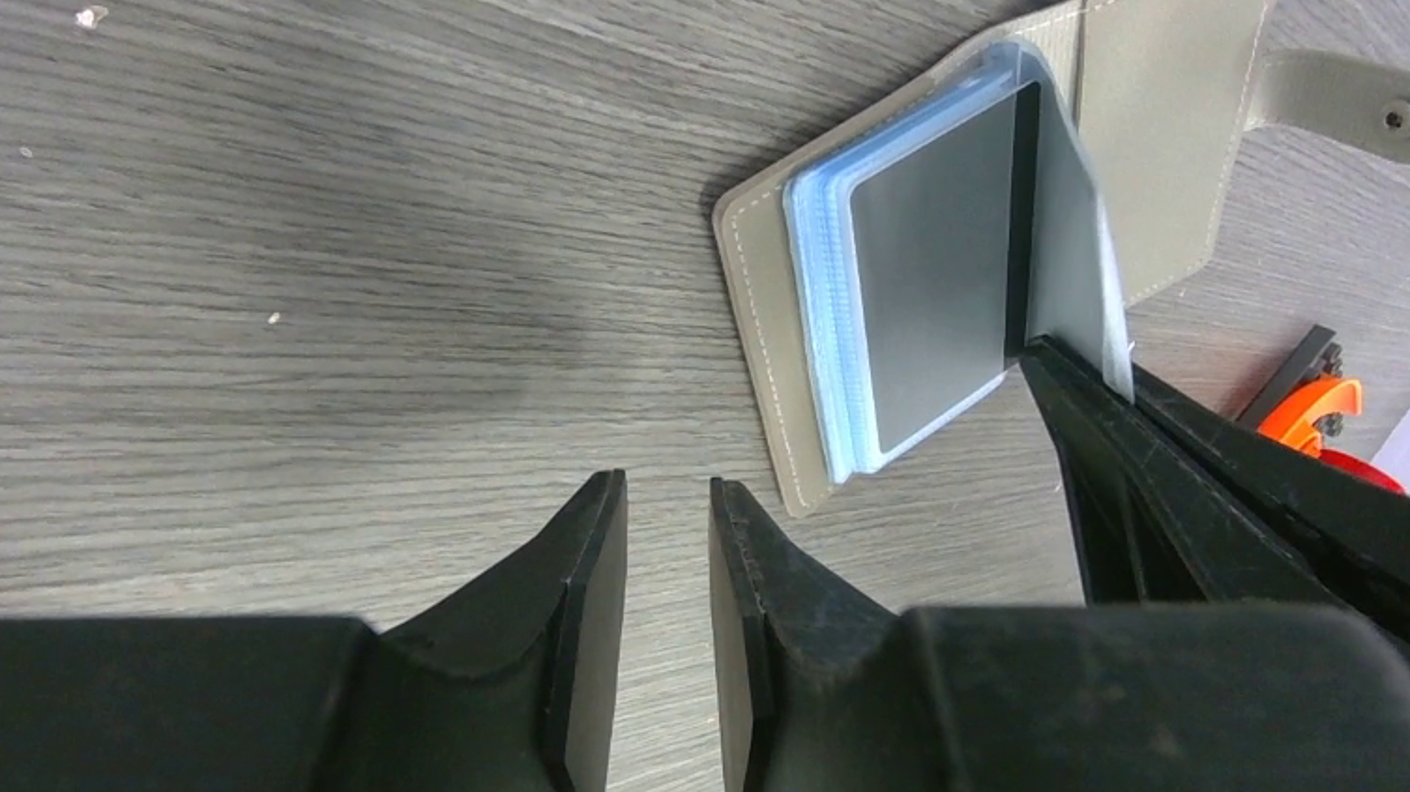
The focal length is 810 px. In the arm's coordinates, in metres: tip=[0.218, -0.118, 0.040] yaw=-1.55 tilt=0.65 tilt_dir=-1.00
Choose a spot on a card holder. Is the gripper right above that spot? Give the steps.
Card holder: at (1165, 77)
Going straight down, the gripper lands at: (585, 413)
Offset right in the picture ≈ 0.162 m
Offset up in the picture ≈ 0.055 m
Picture right, in the arm's axes = (cos(yaw), sin(yaw)) = (cos(-1.55), sin(-1.55)) = (0.021, -1.000)
Picture up, in the arm's axes = (-sin(yaw), cos(yaw)) = (1.000, 0.021)
Move = offset right · picture right + offset up · picture up = 0.162 · (0.021, -1.000) + 0.055 · (1.000, 0.021) = (0.058, -0.161) m
Goal = tip + move = (0.218, -0.118) + (0.058, -0.161) = (0.276, -0.279) m
Distance to move = √(0.058² + (-0.161)²) = 0.171 m
Lined up (within 0.02 m)? 0.171 ≥ 0.02, so no
